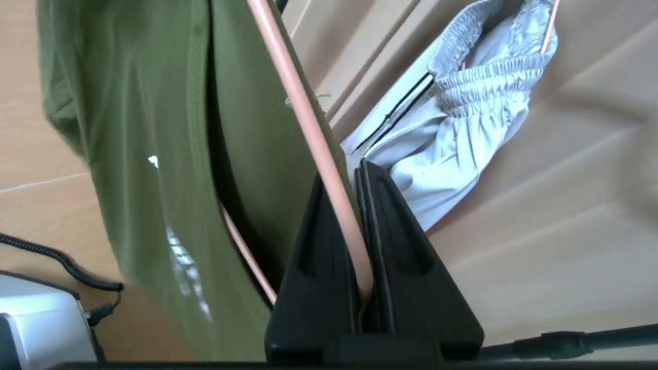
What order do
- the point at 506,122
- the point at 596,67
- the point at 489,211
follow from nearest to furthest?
the point at 506,122 → the point at 596,67 → the point at 489,211

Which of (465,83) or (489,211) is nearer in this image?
(465,83)

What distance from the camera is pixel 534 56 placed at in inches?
12.33

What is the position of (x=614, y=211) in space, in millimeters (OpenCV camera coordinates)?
(435, 38, 507)

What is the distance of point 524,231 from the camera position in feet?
2.032

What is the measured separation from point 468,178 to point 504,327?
1.883ft

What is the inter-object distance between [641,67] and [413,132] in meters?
0.314

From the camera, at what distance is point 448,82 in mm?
336

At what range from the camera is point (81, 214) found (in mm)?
881

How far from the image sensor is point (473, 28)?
465 mm

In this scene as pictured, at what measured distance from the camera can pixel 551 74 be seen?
19.03 inches

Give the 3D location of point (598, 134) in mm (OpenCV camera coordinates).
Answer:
(391, -75, 482)

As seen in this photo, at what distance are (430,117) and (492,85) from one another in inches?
2.79

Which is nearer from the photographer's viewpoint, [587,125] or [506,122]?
[506,122]

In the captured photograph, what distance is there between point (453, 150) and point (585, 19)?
0.290 meters

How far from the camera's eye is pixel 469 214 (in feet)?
2.253

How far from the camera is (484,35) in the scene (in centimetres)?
47.0

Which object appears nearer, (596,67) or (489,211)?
(596,67)

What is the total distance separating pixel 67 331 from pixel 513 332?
2.924 ft

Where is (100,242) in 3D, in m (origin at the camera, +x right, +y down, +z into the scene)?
(-0.596, 0.146, 0.871)

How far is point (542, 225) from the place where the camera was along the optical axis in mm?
594

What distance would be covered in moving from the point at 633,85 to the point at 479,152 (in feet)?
0.989

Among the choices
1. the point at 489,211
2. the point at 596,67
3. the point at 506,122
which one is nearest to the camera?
the point at 506,122
